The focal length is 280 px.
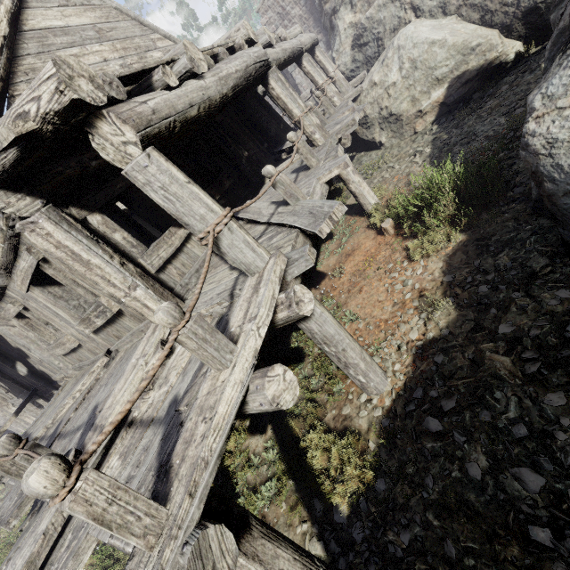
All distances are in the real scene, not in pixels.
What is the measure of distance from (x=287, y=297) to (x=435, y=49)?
28.2 ft

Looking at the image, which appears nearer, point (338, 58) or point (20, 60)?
point (20, 60)

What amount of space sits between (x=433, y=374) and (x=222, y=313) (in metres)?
2.91

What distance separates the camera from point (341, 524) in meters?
3.41

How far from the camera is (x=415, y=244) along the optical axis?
532 centimetres

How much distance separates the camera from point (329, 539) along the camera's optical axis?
132 inches

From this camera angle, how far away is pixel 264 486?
4410 millimetres

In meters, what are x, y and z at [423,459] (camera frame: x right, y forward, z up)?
(1.58, 3.25, -1.98)

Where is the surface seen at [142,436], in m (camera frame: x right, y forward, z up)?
(-1.49, 2.96, -1.58)

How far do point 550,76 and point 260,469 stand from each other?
21.9 feet

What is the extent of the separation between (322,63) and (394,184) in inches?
261

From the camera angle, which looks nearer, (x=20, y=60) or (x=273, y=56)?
(x=20, y=60)

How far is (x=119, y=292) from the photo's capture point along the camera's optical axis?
13.3 feet

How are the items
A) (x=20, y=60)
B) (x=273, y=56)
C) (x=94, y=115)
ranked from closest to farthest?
(x=94, y=115)
(x=20, y=60)
(x=273, y=56)

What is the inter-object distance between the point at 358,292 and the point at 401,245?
1293 mm

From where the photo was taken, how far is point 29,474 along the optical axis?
4.70 ft

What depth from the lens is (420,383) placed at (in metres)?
3.79

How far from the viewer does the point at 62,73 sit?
2410 mm

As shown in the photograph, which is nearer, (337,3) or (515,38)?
(515,38)

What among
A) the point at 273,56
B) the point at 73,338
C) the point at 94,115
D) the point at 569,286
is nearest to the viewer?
the point at 94,115

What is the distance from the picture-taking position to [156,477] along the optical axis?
2191 mm

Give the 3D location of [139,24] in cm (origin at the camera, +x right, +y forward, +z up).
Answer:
(-362, 709, 648)

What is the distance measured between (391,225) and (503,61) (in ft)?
17.3
